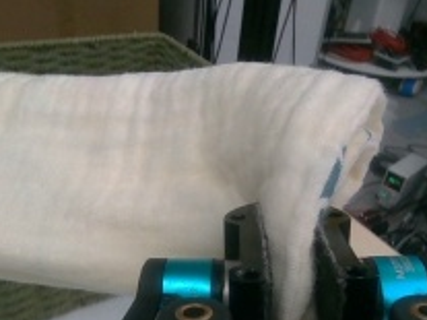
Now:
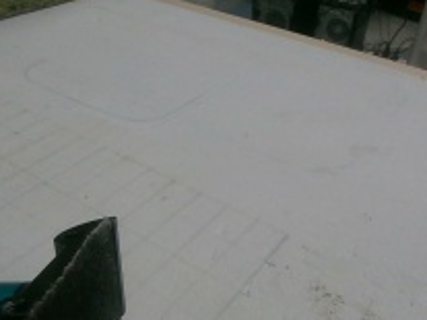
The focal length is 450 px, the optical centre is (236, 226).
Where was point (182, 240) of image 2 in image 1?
out of view
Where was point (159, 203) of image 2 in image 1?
out of view
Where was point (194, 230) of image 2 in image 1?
out of view
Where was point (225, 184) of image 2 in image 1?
out of view
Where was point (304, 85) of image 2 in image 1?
out of view
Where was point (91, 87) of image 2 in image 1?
out of view
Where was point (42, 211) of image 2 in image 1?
out of view
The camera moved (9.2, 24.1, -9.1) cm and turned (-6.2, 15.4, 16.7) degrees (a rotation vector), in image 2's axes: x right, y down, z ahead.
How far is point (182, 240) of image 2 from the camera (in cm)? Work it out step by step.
In image 1: out of view, so can't triangulate
Depth ≈ 23.4 cm
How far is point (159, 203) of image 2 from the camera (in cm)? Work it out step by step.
In image 1: out of view, so can't triangulate
Depth ≈ 25.5 cm
